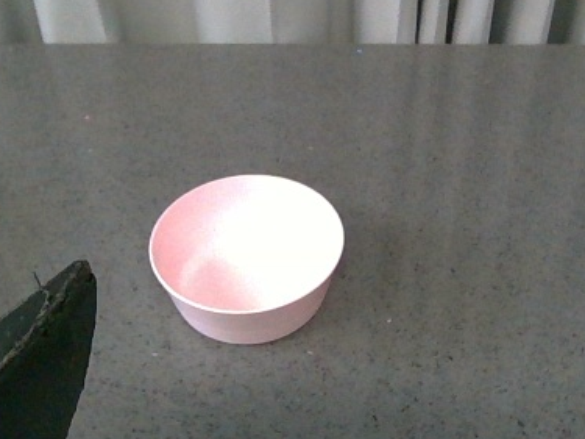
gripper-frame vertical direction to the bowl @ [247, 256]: down
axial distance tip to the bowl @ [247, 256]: 25.7 cm
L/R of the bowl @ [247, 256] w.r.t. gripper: left
